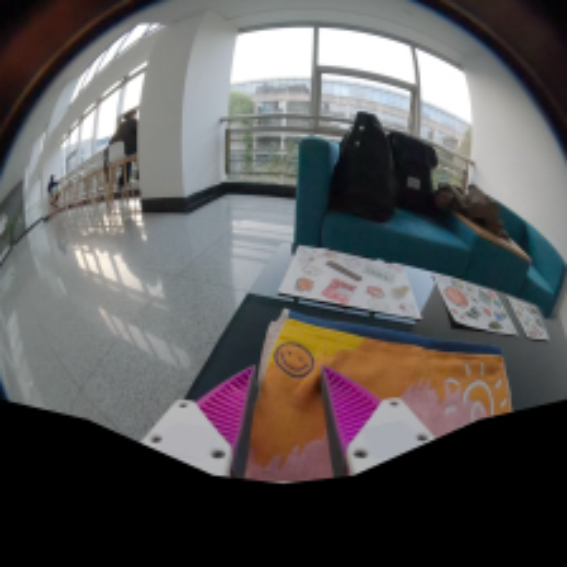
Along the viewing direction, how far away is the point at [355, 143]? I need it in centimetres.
55.5
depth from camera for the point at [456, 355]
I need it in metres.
0.198
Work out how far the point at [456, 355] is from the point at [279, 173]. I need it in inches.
110.9
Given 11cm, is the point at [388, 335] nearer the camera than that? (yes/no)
no
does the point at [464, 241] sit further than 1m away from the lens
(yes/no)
no
